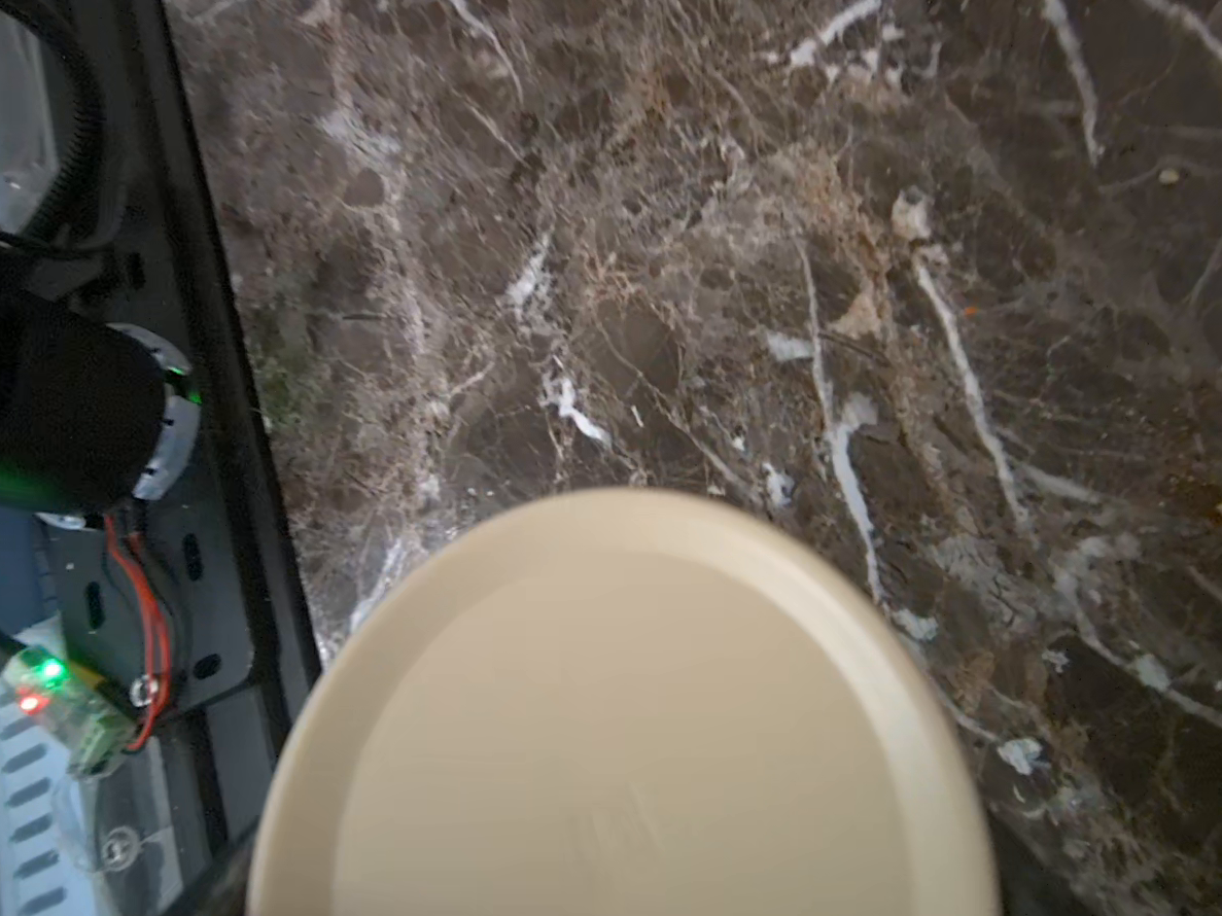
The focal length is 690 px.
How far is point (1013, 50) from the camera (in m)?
0.226
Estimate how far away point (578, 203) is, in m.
0.247
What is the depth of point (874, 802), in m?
0.072
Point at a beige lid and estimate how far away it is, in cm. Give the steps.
Pixel: (621, 828)
Edge pixels: (275, 776), (969, 776)
Span in pixels = 969 - 275 = 694 px
Real span: about 7.6 cm
Distance from the camera = focal length * real span / span in pixels = 690 * 7.6 / 694 = 7.6 cm
